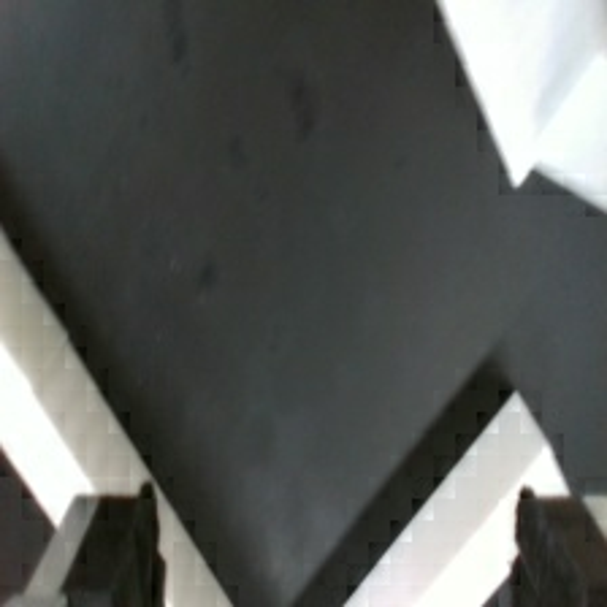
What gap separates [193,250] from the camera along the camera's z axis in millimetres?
194

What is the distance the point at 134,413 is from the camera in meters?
0.208

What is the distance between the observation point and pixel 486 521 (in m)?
0.189

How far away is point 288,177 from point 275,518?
100 millimetres

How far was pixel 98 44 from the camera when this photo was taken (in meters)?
0.178

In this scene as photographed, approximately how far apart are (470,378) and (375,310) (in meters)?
0.051

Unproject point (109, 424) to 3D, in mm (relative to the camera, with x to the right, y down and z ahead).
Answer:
(-94, 33, 203)

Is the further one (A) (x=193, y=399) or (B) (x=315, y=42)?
(A) (x=193, y=399)

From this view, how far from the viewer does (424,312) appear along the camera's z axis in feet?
0.663

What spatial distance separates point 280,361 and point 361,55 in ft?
0.284

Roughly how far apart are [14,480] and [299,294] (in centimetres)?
15.2

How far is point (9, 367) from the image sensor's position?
17.0 cm

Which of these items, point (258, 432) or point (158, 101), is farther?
point (258, 432)

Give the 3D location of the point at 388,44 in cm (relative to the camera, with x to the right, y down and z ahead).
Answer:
(3.4, -6.0, 18.0)

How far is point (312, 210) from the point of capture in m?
0.192

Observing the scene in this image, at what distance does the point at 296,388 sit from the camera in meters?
0.208

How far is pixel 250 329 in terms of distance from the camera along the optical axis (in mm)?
202

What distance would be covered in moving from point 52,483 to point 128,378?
0.131 ft

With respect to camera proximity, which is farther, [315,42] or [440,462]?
[440,462]

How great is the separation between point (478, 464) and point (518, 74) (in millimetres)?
101

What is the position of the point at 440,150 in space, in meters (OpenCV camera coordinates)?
(0.058, -0.037, 0.189)
